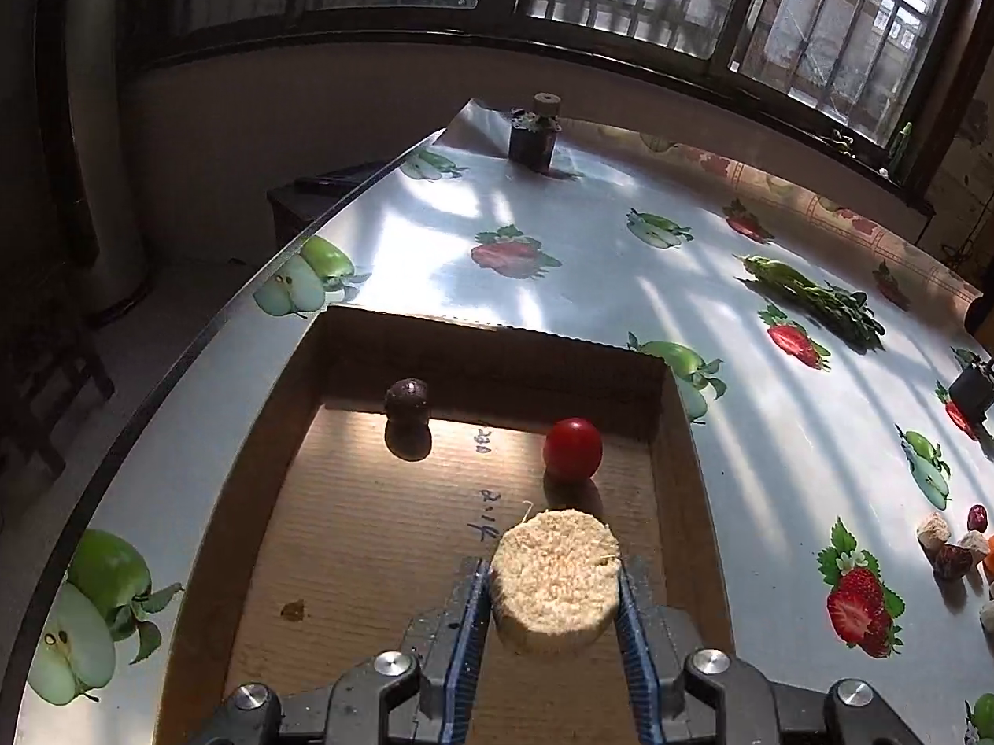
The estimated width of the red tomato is 28 millimetres.
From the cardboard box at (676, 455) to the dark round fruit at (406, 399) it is 140 millimetres.
